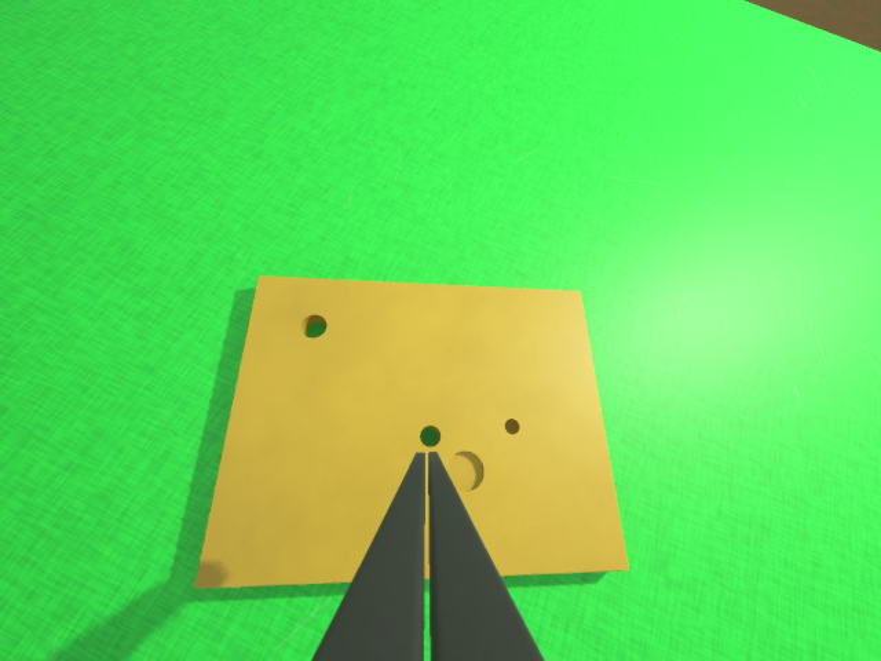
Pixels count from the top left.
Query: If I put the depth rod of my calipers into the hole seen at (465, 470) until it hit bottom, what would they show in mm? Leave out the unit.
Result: 3
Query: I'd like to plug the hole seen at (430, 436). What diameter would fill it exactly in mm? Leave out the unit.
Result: 11
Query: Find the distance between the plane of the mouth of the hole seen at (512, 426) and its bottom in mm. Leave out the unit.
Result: 7
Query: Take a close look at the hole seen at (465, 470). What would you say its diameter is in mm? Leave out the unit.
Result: 20
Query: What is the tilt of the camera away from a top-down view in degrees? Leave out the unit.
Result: 23
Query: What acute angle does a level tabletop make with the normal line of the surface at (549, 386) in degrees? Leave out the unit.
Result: 90
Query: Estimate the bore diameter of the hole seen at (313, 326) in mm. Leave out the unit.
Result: 14
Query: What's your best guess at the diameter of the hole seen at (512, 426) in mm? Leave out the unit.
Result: 8
